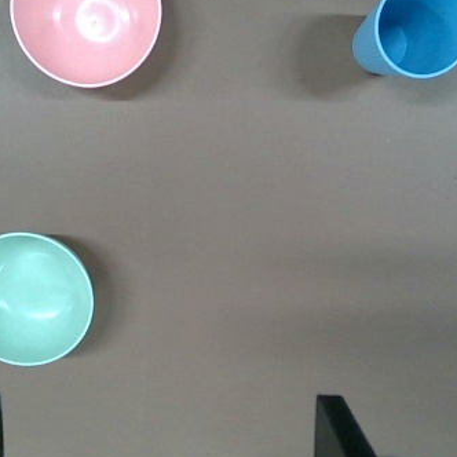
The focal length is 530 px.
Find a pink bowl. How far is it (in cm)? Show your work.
Pixel: (87, 0)
Edges: (10, 8), (160, 8)
Span in the image = 160 - 10 = 150 px
True span ≈ 13.5 cm
Depth = focal length · true span / span in the image = 530 · 13.5 / 150 = 47.7 cm
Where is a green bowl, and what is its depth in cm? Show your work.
Pixel: (22, 289)
Edges: (24, 233), (24, 365)
Span in the image = 365 - 233 = 132 px
True span ≈ 13.6 cm
Depth = focal length · true span / span in the image = 530 · 13.6 / 132 = 54.6 cm
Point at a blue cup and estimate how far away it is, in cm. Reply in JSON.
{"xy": [417, 35], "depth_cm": 51.1}
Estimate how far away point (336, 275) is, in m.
0.570
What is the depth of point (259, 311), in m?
0.575
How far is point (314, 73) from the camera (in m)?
0.538
